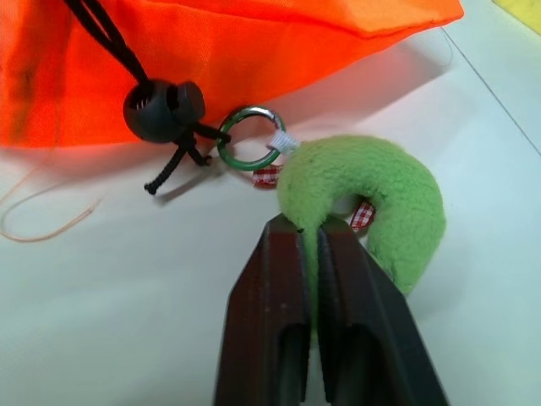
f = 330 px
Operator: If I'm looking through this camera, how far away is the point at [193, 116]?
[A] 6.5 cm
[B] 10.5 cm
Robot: B
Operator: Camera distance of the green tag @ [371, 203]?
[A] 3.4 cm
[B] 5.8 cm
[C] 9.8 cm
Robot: C
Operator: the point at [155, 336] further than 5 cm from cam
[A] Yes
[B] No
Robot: A
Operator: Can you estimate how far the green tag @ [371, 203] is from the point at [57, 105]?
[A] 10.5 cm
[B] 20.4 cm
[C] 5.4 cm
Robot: A
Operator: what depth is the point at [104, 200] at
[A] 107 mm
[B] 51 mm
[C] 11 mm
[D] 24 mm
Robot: A
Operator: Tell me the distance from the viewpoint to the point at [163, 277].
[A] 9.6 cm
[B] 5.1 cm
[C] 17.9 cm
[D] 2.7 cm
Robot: A
